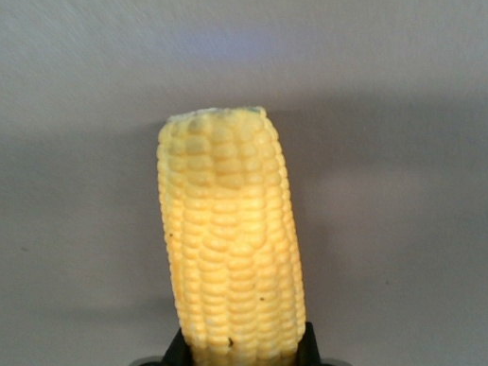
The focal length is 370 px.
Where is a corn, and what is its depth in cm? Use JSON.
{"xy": [230, 234], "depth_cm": 11.8}
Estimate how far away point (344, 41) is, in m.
0.135
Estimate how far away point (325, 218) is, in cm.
15.9
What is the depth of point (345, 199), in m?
0.156
